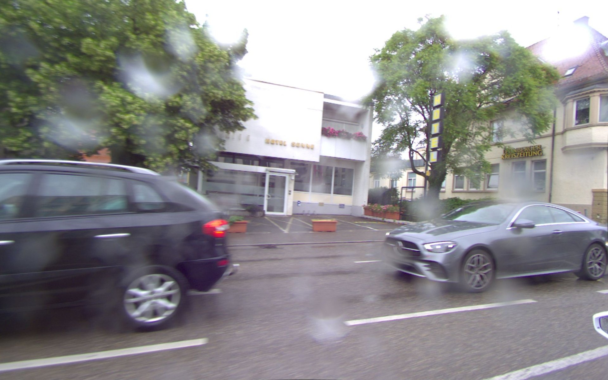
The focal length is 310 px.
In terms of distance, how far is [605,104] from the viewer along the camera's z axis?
17.8 meters

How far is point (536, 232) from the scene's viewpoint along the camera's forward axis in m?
5.27

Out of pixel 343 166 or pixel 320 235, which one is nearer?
pixel 320 235

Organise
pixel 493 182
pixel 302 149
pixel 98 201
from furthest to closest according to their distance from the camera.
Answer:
pixel 493 182 > pixel 302 149 > pixel 98 201

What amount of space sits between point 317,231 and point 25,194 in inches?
376

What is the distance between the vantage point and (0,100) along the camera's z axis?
991 cm

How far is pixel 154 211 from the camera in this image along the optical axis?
3.37 meters

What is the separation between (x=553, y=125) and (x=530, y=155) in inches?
85.7

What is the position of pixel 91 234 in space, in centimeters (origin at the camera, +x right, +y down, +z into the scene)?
(-210, 40, 304)

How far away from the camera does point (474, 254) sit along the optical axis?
16.1 ft

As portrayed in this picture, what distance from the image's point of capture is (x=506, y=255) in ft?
16.5

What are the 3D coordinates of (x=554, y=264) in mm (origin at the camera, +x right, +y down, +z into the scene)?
(4347, 1225, 5472)

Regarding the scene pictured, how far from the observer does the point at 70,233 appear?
3039 millimetres

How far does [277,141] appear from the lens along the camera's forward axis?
17.7 metres

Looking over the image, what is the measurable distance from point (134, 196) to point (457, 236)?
14.9 feet

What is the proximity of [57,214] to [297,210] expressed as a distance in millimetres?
16831

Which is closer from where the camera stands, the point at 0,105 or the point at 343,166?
the point at 0,105

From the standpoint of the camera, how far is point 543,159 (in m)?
20.6

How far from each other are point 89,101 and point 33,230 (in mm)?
8214

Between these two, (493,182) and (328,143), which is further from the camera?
(493,182)

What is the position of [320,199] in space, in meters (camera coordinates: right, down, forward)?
(0.95, 0.46, 20.13)

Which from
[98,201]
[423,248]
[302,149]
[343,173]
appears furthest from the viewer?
[343,173]

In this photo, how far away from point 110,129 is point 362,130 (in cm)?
1435
